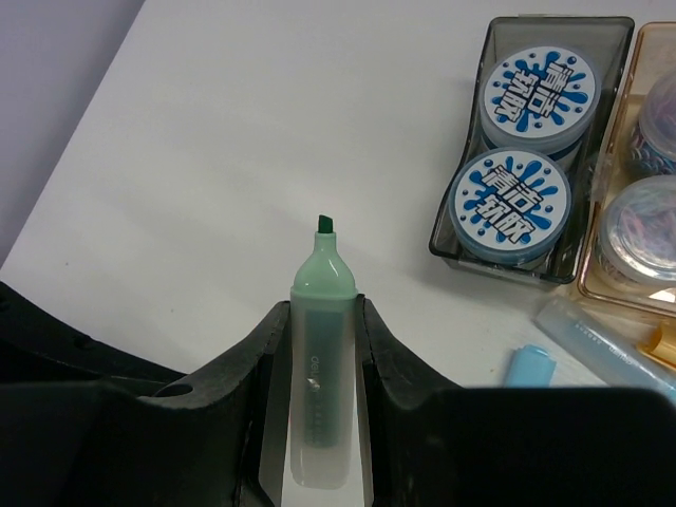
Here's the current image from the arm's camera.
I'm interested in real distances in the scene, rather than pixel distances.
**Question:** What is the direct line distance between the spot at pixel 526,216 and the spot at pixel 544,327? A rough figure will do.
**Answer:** 90 mm

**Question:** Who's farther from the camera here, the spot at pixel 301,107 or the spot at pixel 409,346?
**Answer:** the spot at pixel 301,107

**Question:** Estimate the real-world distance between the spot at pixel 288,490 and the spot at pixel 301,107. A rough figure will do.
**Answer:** 320 mm

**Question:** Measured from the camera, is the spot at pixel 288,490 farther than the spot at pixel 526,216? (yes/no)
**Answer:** yes

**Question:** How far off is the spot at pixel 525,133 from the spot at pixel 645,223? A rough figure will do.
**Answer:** 80 mm

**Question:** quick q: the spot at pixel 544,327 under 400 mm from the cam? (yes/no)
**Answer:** yes

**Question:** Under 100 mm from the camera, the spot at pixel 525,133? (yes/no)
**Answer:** no

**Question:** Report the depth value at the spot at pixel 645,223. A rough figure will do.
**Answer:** 222 mm

